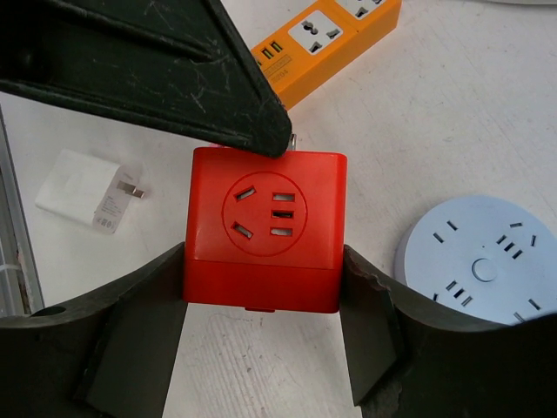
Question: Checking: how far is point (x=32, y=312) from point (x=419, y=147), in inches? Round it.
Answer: 14 inches

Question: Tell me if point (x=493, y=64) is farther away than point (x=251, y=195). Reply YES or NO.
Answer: YES

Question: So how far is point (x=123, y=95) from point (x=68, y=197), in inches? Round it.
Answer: 8 inches

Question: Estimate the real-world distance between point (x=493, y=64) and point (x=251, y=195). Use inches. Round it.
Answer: 11 inches

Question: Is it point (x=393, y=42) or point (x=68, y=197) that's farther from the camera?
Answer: point (x=393, y=42)

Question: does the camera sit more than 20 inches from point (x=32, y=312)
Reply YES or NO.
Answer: NO

